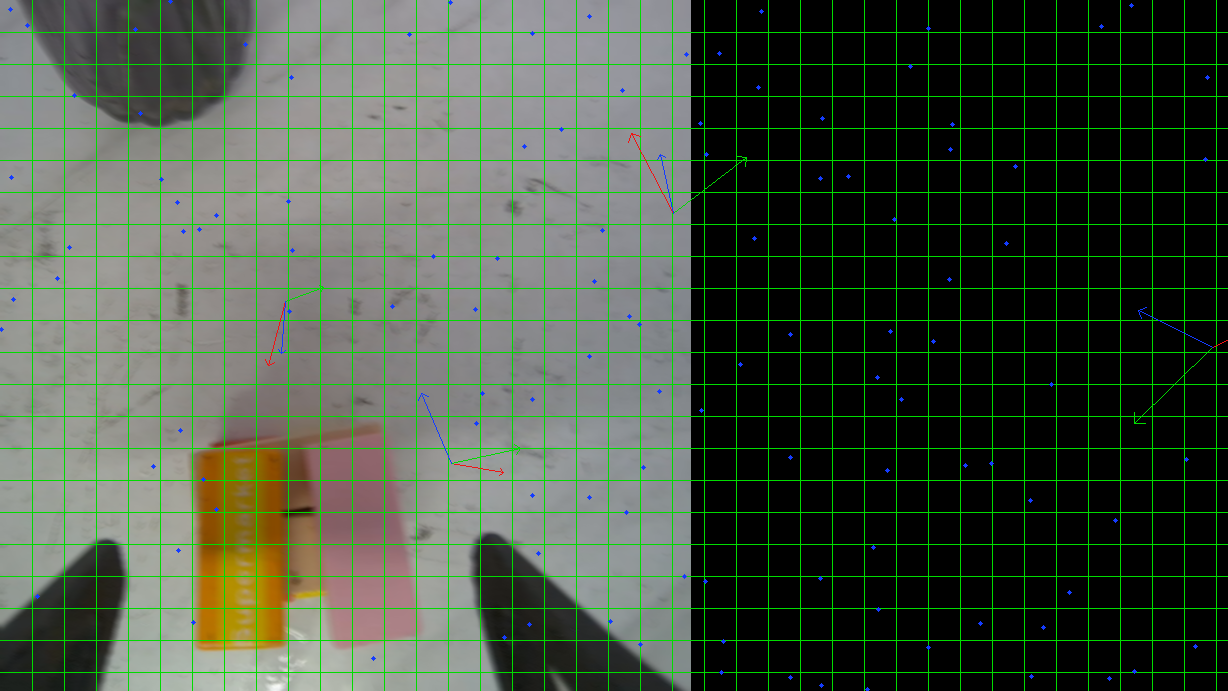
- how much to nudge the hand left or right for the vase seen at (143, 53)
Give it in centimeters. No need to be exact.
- Close to 6 centimetres to the left.
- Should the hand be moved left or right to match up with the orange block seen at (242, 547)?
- left
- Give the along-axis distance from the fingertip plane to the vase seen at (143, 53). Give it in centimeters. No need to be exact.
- The vase seen at (143, 53): 14 centimetres.
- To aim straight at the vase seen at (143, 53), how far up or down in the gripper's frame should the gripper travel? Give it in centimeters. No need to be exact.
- Approximately 11 centimetres up.
